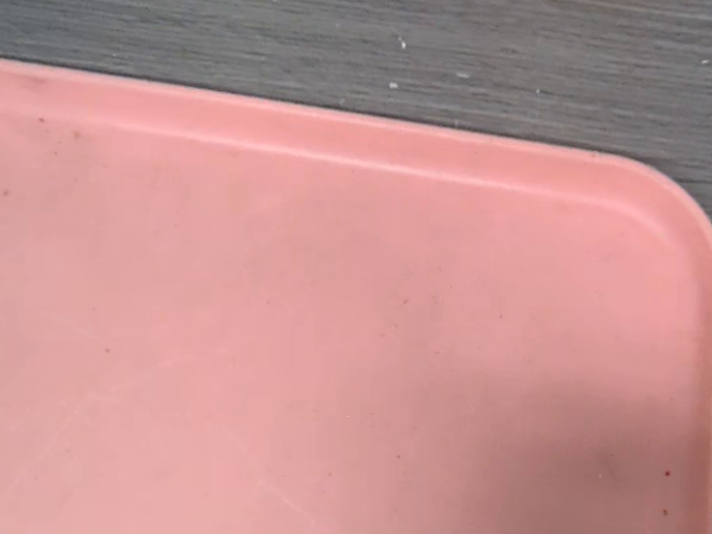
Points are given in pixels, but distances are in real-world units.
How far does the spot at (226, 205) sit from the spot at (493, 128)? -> Just about 7.9 centimeters.
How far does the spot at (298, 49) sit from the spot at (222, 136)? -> Just about 3.5 centimeters.
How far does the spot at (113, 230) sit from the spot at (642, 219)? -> Just about 14.8 centimeters.
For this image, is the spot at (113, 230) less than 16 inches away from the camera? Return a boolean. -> True
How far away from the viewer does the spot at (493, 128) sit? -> It's about 19.1 centimeters away.
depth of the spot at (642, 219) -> The spot at (642, 219) sits about 16.8 centimeters away.
